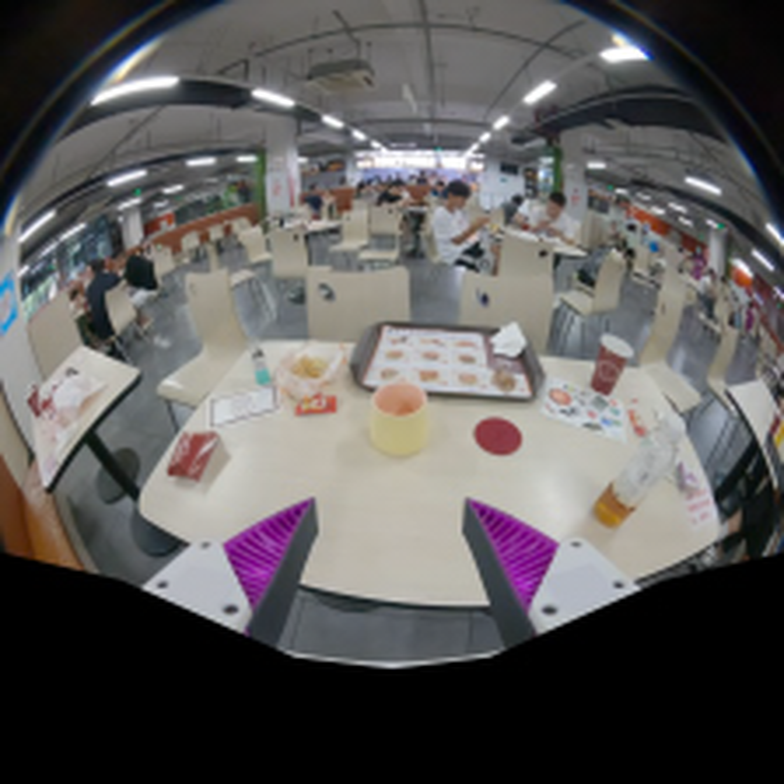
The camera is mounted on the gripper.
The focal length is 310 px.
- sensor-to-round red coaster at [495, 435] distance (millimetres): 524
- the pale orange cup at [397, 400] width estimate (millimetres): 85
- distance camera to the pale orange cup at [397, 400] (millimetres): 519
